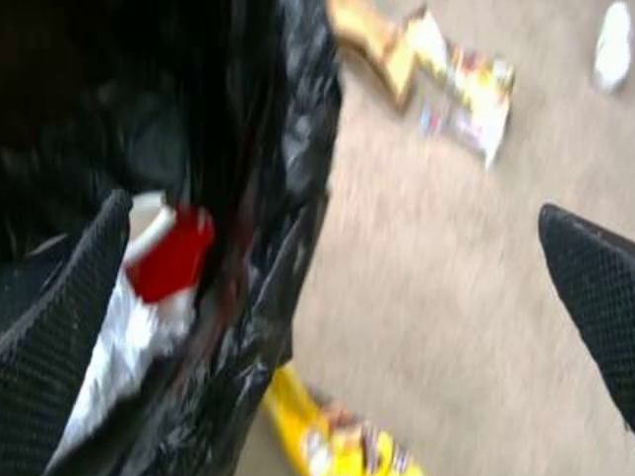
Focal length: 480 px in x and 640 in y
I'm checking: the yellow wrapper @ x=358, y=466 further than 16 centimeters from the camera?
Yes.
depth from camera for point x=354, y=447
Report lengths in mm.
410 millimeters.
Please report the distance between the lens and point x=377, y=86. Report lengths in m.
0.654 meters.
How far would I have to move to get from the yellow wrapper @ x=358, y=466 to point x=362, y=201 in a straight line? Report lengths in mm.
239 millimeters.
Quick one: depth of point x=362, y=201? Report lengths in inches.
22.2 inches.
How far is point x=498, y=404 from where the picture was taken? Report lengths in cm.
46.0 centimeters.
